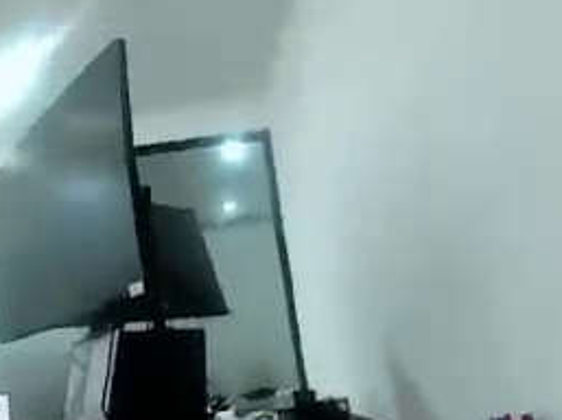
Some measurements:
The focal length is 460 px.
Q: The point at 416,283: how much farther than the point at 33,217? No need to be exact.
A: 0.3 metres.
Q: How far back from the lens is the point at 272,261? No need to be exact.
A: Its depth is about 2.5 metres.
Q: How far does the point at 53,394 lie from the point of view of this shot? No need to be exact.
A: Roughly 2.2 metres.
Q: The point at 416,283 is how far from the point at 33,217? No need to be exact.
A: ~0.8 metres
